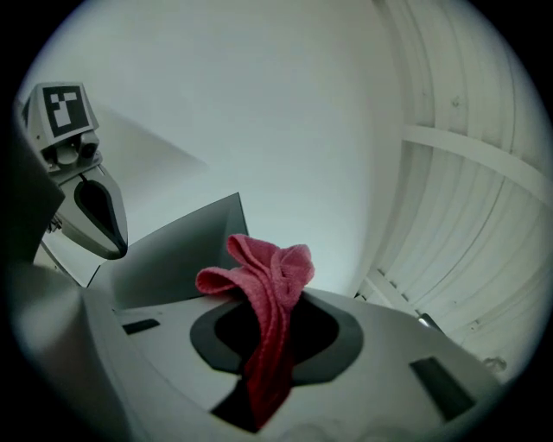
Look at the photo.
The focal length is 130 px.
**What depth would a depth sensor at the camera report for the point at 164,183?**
37.7 centimetres

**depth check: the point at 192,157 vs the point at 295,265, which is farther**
The point at 192,157

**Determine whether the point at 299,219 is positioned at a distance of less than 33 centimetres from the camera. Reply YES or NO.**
NO

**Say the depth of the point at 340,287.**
141.4 centimetres

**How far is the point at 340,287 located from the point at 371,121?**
166.1 centimetres

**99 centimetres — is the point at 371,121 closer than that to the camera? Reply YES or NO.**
YES

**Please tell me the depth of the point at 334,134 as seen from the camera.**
47.9 centimetres

